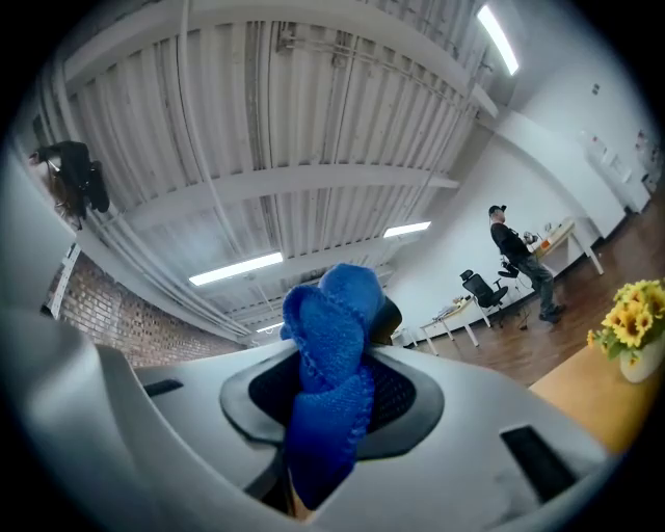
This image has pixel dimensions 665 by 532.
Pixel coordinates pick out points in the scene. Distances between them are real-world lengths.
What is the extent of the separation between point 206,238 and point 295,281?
2244 millimetres

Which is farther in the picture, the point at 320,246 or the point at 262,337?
the point at 262,337

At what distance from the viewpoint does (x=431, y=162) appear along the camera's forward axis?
7.358ft

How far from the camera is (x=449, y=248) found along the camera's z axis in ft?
10.48

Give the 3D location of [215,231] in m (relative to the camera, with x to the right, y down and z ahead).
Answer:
(-1.602, -0.411, 1.821)

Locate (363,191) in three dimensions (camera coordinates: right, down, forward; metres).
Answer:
(0.478, -1.104, 2.332)

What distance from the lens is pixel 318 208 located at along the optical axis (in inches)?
89.64

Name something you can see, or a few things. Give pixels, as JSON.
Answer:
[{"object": "bunched bright-blue terry cloth", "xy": [333, 354]}]

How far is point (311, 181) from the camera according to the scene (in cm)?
158.3

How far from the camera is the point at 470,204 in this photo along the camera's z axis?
8.132 ft

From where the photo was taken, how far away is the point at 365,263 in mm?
4587

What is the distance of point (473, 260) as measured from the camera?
270.5cm

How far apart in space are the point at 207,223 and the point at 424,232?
4.53m

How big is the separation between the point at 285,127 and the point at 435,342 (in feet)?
18.15

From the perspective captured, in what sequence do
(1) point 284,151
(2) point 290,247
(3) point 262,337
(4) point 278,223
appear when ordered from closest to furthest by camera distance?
(1) point 284,151 → (4) point 278,223 → (2) point 290,247 → (3) point 262,337

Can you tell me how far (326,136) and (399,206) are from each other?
2.10 metres

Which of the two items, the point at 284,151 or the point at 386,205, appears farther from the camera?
the point at 386,205

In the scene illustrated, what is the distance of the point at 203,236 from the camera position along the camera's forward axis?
1.78 metres
